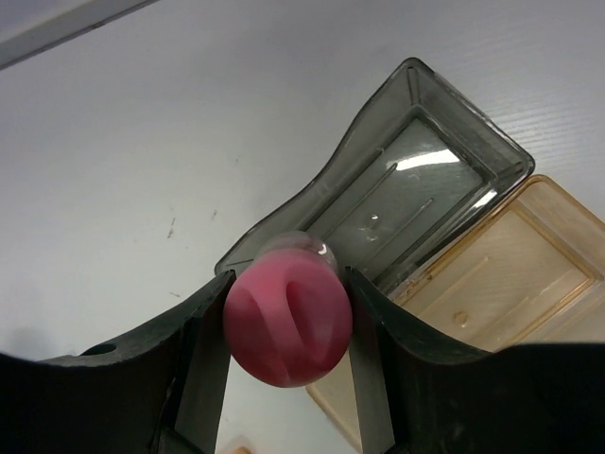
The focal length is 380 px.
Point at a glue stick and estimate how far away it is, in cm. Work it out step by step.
Location: (285, 326)
Edge pixels: (224, 333), (345, 291)
Size in the image = sqrt((345 - 224)**2 + (333 - 291)**2) = 128 px
Real size ~ 4.1 cm
Depth = focal length * real size / size in the image = 380 * 4.1 / 128 = 12.2 cm
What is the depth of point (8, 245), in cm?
36.4
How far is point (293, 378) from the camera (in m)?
0.11
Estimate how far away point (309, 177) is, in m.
0.27
